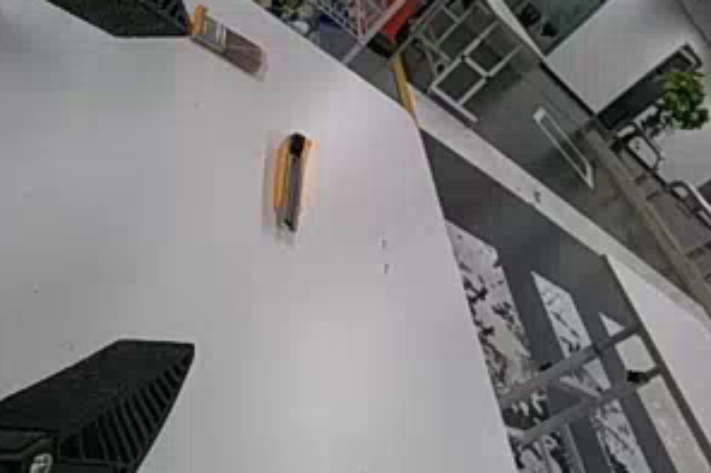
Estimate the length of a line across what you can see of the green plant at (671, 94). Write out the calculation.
Physical span ≈ 76.2 cm
Edges: (668, 72), (677, 129)
Apparent span = √((677 − 668)² + (129 − 72)²) = 58 px
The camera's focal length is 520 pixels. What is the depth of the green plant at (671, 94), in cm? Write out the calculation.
Distance from the camera = focal length × physical span ÷ apparent span = 520 × 76.2 ÷ 58 = 683.2 cm
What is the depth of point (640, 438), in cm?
254.8
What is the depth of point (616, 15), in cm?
660.6
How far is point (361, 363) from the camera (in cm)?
45.3
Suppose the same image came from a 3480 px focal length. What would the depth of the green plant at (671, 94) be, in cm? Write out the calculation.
Distance from the camera = focal length × physical span ÷ apparent span = 3480 × 76.2 ÷ 58 = 4572.0 cm
